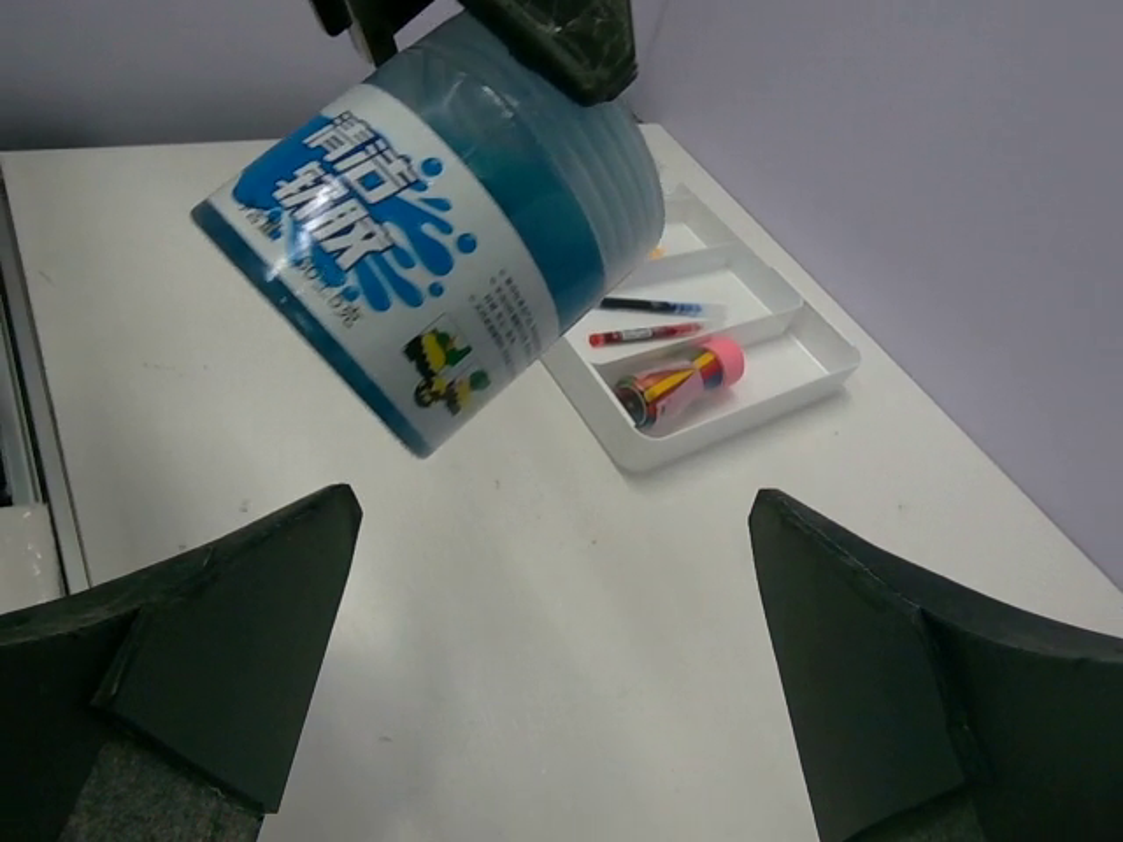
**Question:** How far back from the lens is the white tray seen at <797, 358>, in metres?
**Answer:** It's roughly 0.655 metres from the lens.

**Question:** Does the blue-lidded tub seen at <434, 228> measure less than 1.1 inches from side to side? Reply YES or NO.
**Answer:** NO.

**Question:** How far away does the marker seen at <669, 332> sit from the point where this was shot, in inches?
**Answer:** About 24.4 inches.

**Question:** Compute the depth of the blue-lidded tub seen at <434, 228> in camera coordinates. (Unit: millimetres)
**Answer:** It's about 115 millimetres away.

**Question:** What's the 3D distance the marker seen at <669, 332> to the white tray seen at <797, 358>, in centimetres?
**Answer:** Approximately 13.3 centimetres.

